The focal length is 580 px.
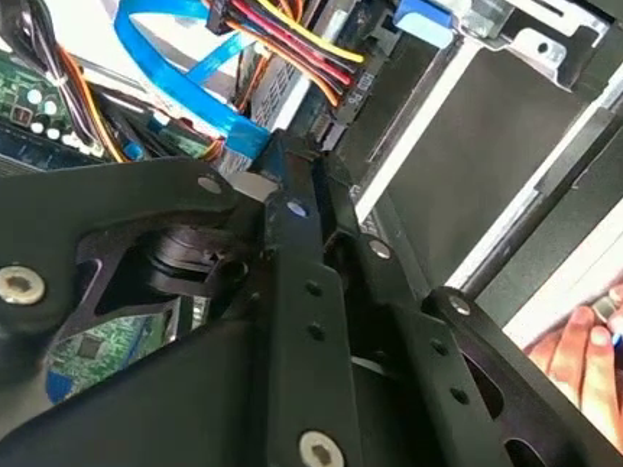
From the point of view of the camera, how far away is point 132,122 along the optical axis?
27.0 cm

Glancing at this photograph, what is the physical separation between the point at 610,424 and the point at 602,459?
39.8 centimetres

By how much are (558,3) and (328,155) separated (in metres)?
0.074

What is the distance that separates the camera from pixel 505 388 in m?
0.111

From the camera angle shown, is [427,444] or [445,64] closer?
[427,444]

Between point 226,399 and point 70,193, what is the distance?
41 mm

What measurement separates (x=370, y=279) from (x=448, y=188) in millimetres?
164

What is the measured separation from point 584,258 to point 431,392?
1.307 feet

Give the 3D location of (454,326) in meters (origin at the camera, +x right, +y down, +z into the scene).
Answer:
(0.028, 0.018, 0.118)

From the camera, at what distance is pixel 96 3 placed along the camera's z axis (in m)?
0.297

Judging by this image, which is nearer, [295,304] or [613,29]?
[295,304]

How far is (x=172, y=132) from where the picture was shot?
0.938 feet

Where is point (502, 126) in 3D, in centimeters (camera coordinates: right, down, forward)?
(8.0, -4.5, 24.5)

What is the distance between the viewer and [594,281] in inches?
17.85

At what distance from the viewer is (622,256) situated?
441 millimetres

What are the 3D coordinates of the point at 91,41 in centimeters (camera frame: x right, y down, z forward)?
(-12.3, -10.8, 30.8)

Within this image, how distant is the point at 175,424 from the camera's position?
0.069 metres

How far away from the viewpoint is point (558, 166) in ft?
0.615

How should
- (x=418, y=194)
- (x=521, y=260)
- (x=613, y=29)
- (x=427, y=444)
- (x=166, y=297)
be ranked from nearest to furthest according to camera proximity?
(x=427, y=444) < (x=166, y=297) < (x=613, y=29) < (x=521, y=260) < (x=418, y=194)

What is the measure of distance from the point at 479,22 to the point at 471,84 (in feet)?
0.395

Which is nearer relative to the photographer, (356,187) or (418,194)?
(356,187)

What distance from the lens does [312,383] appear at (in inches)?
2.96

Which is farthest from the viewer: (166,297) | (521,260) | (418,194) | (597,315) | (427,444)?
(597,315)
